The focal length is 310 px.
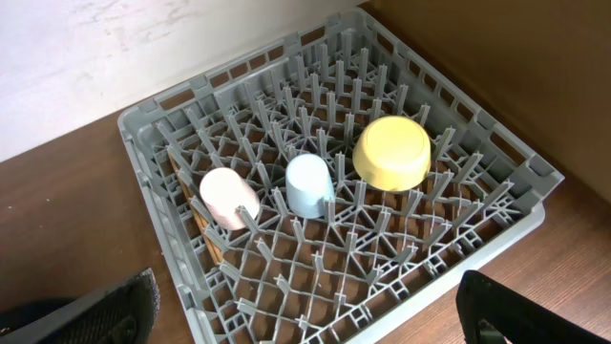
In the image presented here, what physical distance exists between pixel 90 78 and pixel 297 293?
0.550 metres

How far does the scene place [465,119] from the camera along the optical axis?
19.28 inches

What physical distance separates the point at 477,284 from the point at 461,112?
479 millimetres

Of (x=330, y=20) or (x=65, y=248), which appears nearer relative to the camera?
(x=65, y=248)

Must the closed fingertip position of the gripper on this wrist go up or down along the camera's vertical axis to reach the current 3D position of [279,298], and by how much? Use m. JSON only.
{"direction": "down", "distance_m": 0.145}

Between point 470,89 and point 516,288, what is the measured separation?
36.6cm

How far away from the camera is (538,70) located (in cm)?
47.0

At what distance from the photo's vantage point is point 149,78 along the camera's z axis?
642 millimetres

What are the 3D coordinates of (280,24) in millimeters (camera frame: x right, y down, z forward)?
(-51, -332, 698)

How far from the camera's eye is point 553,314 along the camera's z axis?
6.6 centimetres

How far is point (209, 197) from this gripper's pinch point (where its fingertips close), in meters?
0.343

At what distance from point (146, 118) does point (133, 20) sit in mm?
180

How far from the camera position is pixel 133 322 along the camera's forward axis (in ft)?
0.275

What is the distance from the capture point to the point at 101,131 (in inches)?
25.13

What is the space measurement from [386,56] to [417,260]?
37.3 cm

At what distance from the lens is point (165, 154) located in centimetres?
56.8

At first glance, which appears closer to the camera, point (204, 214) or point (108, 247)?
point (204, 214)

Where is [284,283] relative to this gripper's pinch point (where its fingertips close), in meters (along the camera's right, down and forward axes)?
(-0.024, 0.116, 0.325)

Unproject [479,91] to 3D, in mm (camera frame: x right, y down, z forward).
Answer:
(336, -153, 585)

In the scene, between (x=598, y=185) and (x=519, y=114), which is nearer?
(x=598, y=185)

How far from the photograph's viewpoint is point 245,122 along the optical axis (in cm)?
59.8

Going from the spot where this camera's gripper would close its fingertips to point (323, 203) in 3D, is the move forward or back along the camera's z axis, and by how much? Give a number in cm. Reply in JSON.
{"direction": "forward", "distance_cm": 35.0}

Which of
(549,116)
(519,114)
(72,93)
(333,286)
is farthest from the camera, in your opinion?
(72,93)

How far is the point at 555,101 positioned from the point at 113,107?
80.9cm

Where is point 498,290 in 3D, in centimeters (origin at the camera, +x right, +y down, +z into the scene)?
(4.9, 3.0, 7.8)

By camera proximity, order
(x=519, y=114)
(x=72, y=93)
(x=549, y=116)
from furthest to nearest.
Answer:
(x=72, y=93) > (x=519, y=114) > (x=549, y=116)

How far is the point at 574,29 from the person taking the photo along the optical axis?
406mm
